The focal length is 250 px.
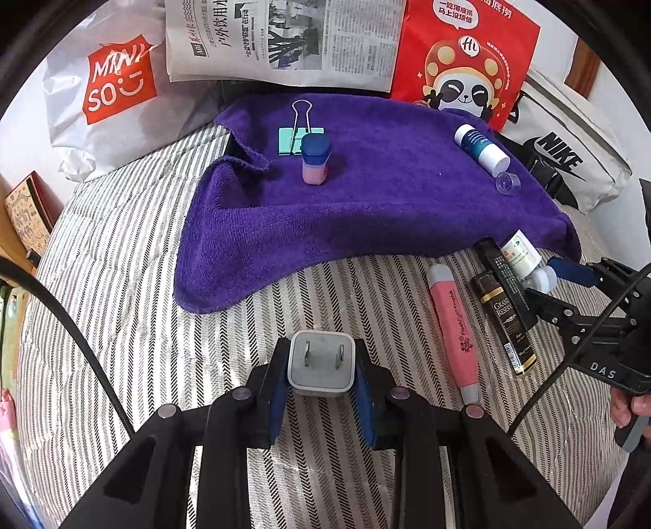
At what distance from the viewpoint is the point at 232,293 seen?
0.135 m

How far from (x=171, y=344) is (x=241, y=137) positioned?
0.535ft

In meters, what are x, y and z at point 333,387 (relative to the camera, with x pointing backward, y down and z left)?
(-0.094, 0.042, -0.005)

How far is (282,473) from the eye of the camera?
0.093 meters

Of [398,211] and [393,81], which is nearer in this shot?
[398,211]

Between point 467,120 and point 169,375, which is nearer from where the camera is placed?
point 169,375

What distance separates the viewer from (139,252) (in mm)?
150

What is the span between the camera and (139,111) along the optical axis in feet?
0.510

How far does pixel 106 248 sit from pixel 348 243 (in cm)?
19.5

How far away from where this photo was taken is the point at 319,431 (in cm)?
10.6

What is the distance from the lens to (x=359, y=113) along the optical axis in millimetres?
244

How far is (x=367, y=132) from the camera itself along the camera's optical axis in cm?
24.2

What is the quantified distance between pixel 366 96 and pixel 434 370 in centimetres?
29.4

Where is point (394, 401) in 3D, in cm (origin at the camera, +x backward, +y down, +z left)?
(-7.4, 4.0, -2.4)

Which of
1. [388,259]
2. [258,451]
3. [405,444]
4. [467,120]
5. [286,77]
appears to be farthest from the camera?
[467,120]

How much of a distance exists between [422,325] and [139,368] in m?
0.169

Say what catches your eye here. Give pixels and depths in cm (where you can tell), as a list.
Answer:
- white charger (320,363): 9.8 cm
- small blue-capped pink container (315,159): 15.9 cm
- binder clip (299,134)
- purple towel (366,212): 13.1 cm
- striped bed (122,252): 14.9 cm
- blue-and-white bottle (482,149): 22.2 cm

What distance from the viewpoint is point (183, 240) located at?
0.434 feet
